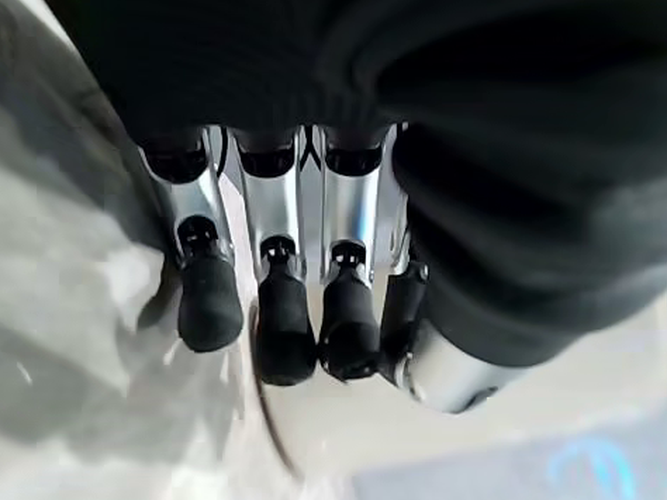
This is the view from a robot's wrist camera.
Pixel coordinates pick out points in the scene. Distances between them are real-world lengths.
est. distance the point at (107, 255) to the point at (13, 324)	3.0 centimeters
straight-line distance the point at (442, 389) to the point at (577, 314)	4.8 centimeters
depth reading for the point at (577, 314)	6.5 centimeters
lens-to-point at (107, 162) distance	10.5 centimeters
